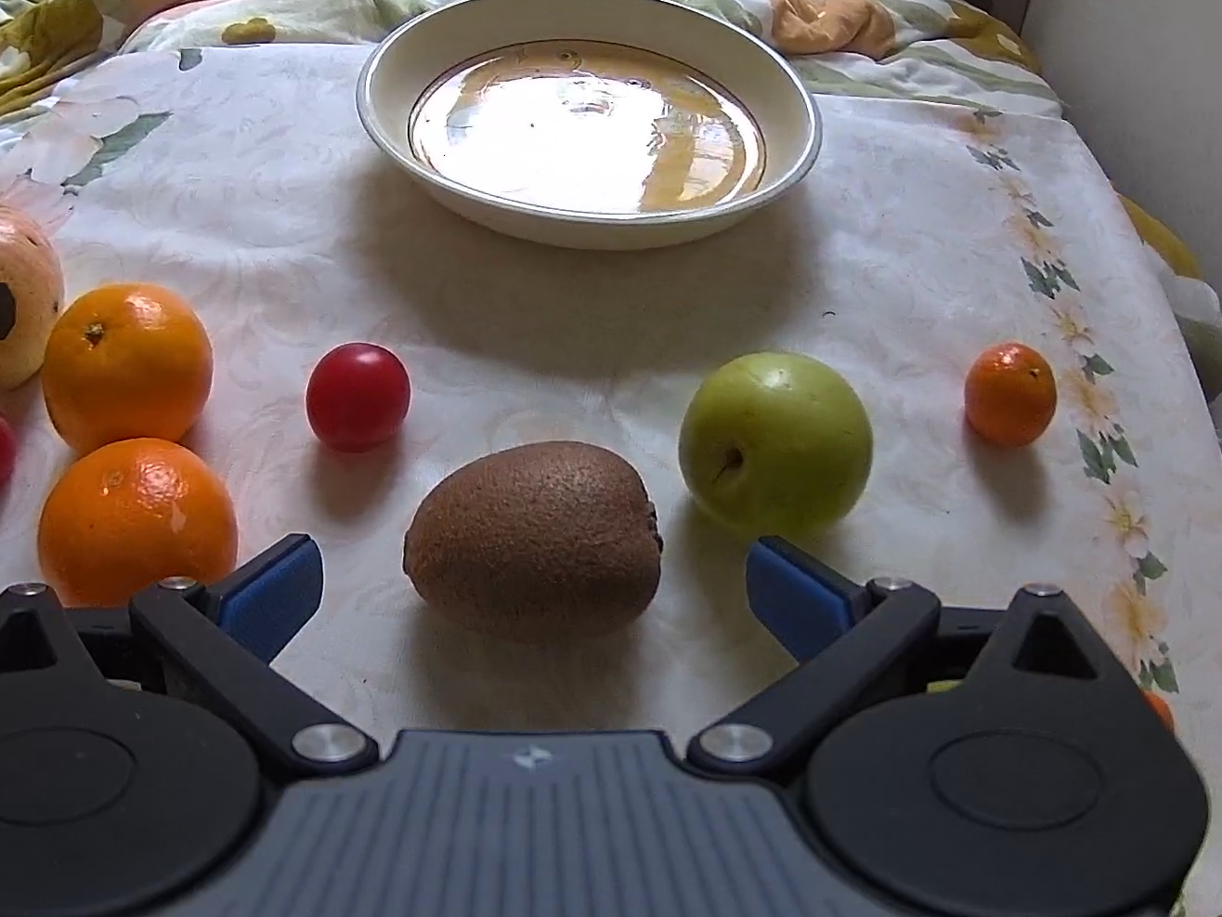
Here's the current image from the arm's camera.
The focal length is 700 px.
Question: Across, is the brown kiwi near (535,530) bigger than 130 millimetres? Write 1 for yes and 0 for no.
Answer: 0

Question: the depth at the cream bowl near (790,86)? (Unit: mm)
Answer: 282 millimetres or so.

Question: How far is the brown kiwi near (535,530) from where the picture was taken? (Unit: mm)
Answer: Approximately 155 millimetres.

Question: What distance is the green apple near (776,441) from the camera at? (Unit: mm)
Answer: It's 163 millimetres away.

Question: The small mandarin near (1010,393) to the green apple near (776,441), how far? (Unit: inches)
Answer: Estimated: 4.3 inches.

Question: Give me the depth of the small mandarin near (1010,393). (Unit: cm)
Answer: That's 19.5 centimetres.

